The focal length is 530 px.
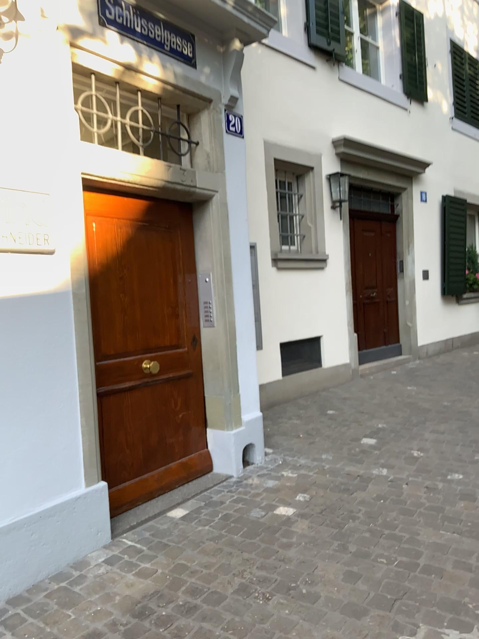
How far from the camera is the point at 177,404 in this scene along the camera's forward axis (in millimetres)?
3424

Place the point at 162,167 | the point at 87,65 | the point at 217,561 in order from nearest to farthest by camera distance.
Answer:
the point at 217,561, the point at 87,65, the point at 162,167

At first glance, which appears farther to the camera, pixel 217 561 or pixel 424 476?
pixel 424 476

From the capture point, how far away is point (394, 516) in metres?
2.69

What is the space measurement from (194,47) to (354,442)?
2.86 m

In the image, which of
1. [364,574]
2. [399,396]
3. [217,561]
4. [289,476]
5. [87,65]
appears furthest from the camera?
[399,396]

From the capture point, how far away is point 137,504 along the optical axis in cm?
298

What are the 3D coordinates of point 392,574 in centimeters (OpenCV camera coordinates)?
(64, 108, 221)

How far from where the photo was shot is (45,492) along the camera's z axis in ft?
7.95

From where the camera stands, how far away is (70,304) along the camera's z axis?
8.42ft

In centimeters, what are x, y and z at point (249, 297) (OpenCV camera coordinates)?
(8, -11, 383)

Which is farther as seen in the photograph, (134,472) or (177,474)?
(177,474)

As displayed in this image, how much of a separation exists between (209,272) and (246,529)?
5.28ft

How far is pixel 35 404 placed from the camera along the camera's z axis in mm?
2391

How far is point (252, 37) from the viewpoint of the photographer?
360 cm

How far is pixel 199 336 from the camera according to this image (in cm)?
354

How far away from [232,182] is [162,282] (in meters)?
0.80

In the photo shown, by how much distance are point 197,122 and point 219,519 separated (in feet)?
8.02

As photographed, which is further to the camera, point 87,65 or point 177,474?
point 177,474

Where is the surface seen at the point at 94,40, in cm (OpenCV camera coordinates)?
(-73, -138, 271)

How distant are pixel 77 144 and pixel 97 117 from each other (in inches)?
42.9

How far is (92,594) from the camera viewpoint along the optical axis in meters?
2.20

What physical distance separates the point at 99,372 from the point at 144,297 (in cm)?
54
